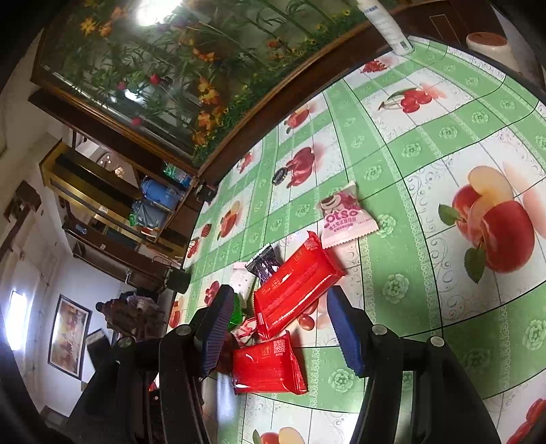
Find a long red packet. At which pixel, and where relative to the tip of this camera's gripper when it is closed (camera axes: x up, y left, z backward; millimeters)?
(293, 283), offset (-10, -13, -69)

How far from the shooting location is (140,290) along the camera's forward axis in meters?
3.768

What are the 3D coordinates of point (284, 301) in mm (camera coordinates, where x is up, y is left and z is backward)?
(-64, -6, -198)

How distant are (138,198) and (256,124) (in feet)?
4.524

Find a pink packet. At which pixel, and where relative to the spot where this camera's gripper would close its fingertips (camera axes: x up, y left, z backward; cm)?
(344, 215), offset (5.4, -5.7, -5.0)

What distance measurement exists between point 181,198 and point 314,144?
4.841ft

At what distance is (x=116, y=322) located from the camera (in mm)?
2175

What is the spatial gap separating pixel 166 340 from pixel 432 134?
26.6 cm

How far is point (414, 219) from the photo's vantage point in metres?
0.148

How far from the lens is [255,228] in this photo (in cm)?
34.4

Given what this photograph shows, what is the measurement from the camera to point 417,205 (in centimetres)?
15.0

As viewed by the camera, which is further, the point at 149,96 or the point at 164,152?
the point at 164,152

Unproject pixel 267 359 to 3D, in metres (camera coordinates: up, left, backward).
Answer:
(-0.120, 0.011, -0.179)

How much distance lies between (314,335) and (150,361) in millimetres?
145

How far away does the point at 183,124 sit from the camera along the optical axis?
117.4 cm

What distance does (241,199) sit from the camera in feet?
1.473

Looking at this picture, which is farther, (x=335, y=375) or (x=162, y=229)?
(x=162, y=229)

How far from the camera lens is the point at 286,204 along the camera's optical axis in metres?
0.306

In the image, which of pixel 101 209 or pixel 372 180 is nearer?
pixel 372 180
